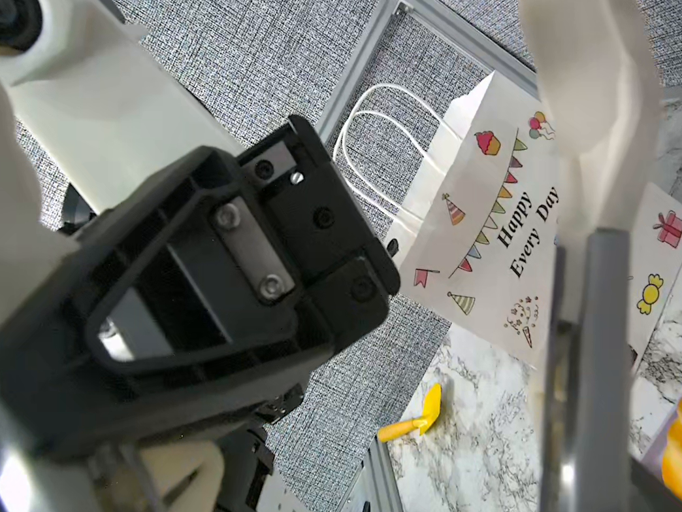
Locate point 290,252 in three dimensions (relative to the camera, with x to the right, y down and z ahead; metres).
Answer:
(-0.014, -0.001, 0.131)

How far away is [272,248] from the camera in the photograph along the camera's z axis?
122 mm

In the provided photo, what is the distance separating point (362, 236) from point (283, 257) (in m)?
0.025

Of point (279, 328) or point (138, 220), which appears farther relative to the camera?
point (279, 328)

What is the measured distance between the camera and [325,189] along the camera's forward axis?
133mm

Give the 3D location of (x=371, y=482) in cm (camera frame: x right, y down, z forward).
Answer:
(6.4, 40.9, 88.0)

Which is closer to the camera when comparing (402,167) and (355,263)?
(355,263)

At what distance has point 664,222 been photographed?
0.412 meters

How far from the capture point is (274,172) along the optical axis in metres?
0.140

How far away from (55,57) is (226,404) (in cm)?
10.1

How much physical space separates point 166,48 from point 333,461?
0.822 meters

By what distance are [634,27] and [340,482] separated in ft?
3.419

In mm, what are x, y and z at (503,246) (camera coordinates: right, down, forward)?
(153, -9, 396)

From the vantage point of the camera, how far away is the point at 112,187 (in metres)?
0.139

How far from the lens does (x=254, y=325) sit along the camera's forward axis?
114 millimetres

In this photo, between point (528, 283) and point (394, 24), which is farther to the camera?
point (394, 24)

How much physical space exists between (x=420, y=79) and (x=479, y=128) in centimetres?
48.9

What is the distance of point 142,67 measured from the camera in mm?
134

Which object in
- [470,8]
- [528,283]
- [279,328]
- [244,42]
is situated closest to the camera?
[279,328]

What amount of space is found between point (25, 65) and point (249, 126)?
0.725 meters

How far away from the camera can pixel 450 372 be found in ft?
2.552

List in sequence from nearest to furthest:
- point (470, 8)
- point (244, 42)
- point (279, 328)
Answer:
point (279, 328) < point (470, 8) < point (244, 42)

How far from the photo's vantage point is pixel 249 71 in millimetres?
806
